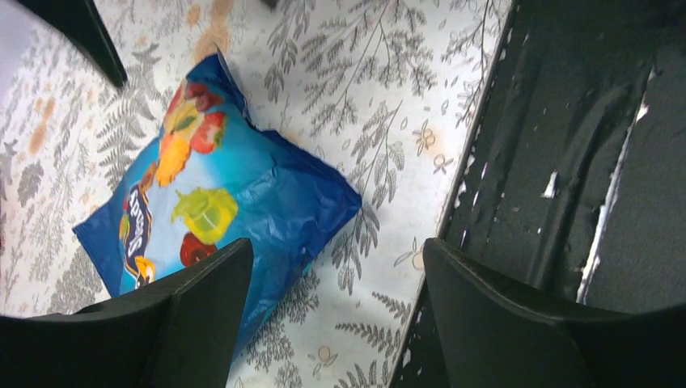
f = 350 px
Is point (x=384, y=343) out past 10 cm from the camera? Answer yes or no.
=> yes
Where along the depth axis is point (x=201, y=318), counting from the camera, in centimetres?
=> 9.3 cm
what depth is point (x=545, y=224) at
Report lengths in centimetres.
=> 15.0 cm
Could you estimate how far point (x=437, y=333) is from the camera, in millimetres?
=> 162 mm
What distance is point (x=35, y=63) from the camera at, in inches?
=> 19.7 in
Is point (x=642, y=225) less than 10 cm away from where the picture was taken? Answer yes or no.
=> no
